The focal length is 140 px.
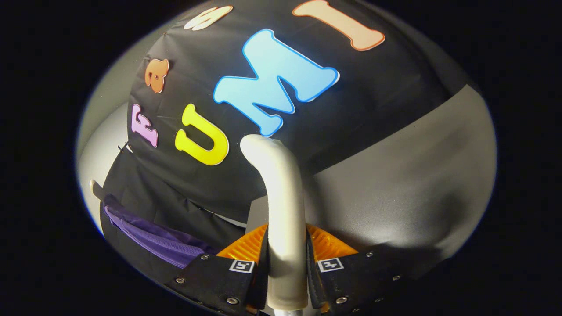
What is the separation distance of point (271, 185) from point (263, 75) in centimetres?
40.2

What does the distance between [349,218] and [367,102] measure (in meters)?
0.407

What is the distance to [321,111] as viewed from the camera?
16.41 inches

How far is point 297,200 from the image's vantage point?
0.124 meters

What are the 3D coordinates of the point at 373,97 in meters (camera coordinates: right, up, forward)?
(0.274, 0.235, 0.340)

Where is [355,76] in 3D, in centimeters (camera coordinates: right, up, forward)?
(20.4, 29.1, 30.8)

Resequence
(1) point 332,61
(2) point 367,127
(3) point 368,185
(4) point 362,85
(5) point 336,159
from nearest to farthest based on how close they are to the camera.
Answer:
(3) point 368,185 → (1) point 332,61 → (4) point 362,85 → (2) point 367,127 → (5) point 336,159

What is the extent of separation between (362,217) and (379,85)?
1.424 ft

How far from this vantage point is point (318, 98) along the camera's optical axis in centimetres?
38.7

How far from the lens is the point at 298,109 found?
426 mm

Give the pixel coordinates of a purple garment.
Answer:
(153, 237)

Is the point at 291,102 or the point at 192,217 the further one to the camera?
the point at 192,217

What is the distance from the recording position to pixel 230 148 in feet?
1.924

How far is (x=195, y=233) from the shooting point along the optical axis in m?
0.817

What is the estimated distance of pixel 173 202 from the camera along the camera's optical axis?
2.607 ft

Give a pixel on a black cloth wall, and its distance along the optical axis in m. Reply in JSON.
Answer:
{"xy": [373, 88], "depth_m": 0.318}

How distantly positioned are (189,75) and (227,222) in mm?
1024

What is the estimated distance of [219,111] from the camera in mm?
466

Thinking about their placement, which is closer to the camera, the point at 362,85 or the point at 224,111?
the point at 362,85
